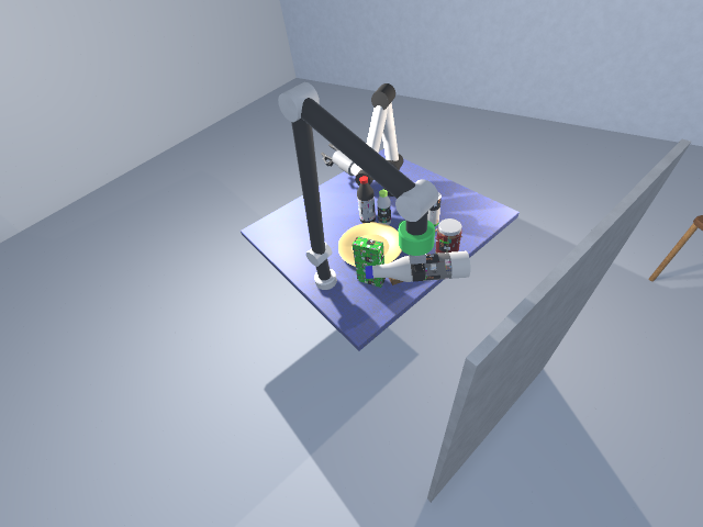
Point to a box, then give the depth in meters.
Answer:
(368, 257), 1.069 meters

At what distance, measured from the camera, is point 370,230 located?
1339mm

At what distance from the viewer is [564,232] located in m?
2.356

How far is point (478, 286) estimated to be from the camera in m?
2.133

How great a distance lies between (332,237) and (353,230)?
0.087 metres

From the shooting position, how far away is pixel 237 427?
1716 millimetres

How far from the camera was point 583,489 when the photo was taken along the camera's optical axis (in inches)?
55.08

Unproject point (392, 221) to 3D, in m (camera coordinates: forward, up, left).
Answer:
(1.374, 0.168, -0.163)

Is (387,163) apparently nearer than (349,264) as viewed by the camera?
Yes

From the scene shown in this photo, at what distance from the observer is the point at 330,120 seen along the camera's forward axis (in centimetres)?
67.3

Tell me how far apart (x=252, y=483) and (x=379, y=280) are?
1.146m

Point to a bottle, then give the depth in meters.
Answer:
[366, 201], 1.297 meters

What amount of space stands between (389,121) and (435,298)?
1.176 meters

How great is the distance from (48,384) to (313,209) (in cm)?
214.4

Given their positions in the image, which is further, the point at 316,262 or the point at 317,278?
the point at 317,278

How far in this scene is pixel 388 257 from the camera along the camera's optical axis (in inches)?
48.40

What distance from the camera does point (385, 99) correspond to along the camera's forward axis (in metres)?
1.193

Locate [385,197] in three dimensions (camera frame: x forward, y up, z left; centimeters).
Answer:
(127.3, 24.4, -12.3)
